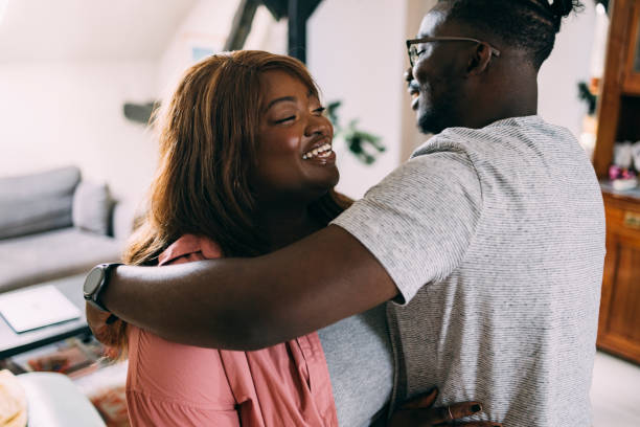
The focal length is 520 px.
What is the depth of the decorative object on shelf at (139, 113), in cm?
400.0
